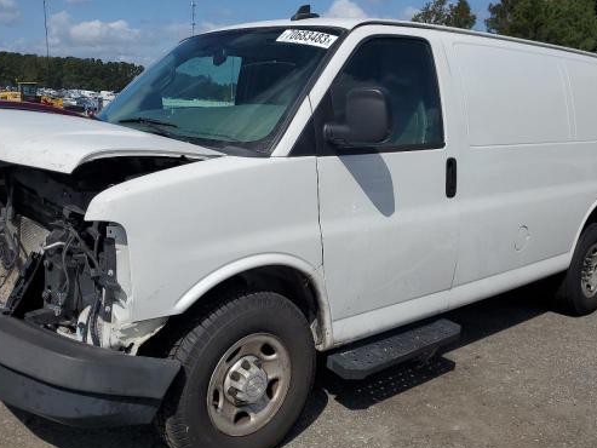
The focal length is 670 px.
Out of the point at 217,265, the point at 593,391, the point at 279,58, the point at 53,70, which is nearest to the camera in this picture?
the point at 217,265

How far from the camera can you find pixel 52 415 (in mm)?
2696

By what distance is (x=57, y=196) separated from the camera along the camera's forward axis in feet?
10.5

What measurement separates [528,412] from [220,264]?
88.9 inches

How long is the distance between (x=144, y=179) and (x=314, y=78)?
109 cm

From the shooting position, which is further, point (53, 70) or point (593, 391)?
point (53, 70)

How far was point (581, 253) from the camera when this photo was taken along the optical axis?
553 centimetres

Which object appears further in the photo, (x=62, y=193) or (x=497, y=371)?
(x=497, y=371)

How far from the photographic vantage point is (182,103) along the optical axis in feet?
12.8

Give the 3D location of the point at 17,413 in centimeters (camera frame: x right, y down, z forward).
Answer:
(-156, 105, 371)

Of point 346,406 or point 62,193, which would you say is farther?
point 346,406

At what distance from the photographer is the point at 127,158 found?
3.12m

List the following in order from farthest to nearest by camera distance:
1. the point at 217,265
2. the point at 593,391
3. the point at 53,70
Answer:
the point at 53,70, the point at 593,391, the point at 217,265

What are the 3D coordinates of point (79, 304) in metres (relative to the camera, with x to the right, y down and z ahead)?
(-1.00, 0.37, 3.04)

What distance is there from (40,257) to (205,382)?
3.07 feet

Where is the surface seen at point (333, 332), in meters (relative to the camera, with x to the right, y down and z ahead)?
(0.18, 0.57, 3.51)

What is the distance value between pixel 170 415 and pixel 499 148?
105 inches

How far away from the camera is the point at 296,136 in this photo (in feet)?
10.6

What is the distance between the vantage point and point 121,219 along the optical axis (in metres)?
2.64

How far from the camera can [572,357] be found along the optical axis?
4.98 metres

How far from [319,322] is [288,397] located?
16.3 inches

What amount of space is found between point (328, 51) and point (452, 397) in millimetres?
2264

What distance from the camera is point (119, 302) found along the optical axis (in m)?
2.77
